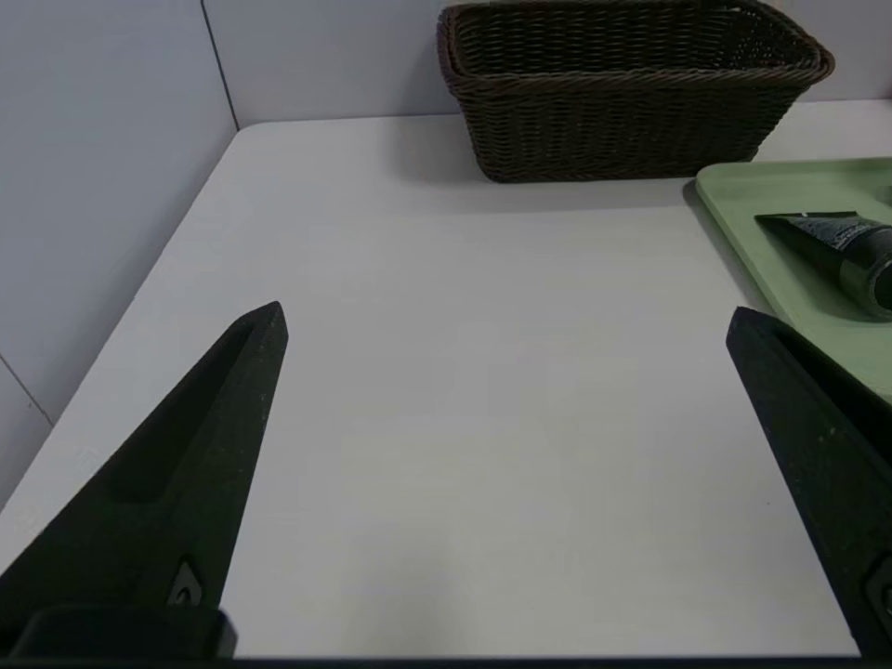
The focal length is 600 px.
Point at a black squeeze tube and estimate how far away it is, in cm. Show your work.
Pixel: (883, 266)
Endpoints: (832, 281), (867, 219)
Apparent size = √((867 − 832)² + (281 − 219)²) = 71 px
Actual size ≈ 4.2 cm
Depth = focal length × actual size / apparent size = 600 × 4.2 / 71 = 35.5 cm
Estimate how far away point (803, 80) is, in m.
0.423
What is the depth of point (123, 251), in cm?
43.2
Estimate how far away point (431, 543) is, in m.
0.272
